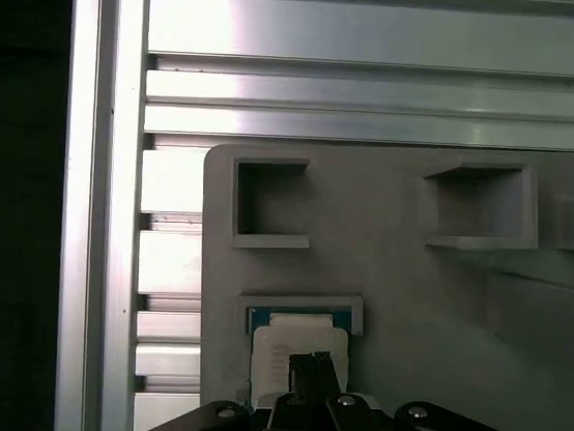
### What's the camera's distance to the cpu at (299, 334) (centimeters)?
18.4 cm

### So is the surface at (69, 428) further from the camera than 40 cm, would you say?
Nope

### Give me the range from the camera to the surface at (432, 183). Report lengths in centimeters.
20.4 cm

### Given 50 cm, is the surface at (363, 258) nearer the camera than that?
Yep

### Find the depth of the surface at (92, 365). Report lengths in centimeters.
20.3 cm

### Compute the depth of the surface at (168, 329) in camera coordinates. Report lengths in centimeters.
20.4 cm

### How distant is the cpu at (299, 334) from the surface at (92, 365) (centimeters)?
10.6 cm

### Find the depth of the surface at (262, 282). Report lengths in centimeters.
19.9 cm

